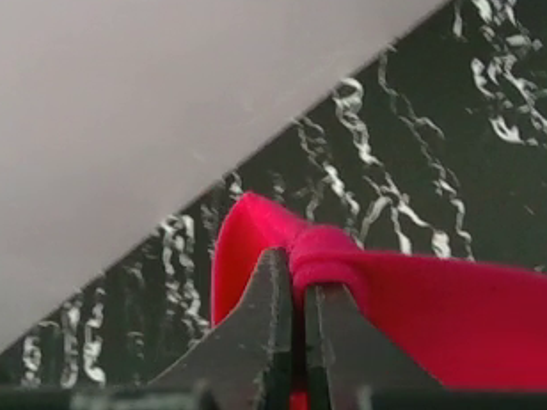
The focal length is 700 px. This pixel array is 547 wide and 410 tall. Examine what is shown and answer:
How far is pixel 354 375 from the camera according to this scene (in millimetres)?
83

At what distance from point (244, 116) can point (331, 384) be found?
0.519 metres

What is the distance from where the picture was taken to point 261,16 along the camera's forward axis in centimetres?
51.0

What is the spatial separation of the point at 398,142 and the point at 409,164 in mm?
23

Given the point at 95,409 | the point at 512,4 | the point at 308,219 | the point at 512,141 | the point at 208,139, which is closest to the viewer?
the point at 95,409

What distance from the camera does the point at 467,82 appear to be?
49.2 centimetres

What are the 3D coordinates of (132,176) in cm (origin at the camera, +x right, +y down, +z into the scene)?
(-12.4, -2.5, 61.9)

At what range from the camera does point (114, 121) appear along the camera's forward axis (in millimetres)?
561

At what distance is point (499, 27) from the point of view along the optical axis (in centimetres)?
49.0

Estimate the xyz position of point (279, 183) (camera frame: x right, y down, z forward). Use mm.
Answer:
(6, -18, 591)

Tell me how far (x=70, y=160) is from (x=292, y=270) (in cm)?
48.8

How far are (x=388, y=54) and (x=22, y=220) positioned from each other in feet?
1.159

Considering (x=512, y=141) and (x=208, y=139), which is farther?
(x=208, y=139)

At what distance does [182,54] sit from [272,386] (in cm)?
46.5

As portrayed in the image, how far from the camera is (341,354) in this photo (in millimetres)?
91

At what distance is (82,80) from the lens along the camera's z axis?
1.711 feet

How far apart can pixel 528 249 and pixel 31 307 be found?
53.1 centimetres

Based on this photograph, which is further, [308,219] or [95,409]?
[308,219]

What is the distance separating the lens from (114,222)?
665 mm

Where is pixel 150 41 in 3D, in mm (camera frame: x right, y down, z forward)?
(-89, -119, 506)

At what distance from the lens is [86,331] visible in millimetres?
709

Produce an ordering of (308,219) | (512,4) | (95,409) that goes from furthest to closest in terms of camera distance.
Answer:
(308,219)
(512,4)
(95,409)
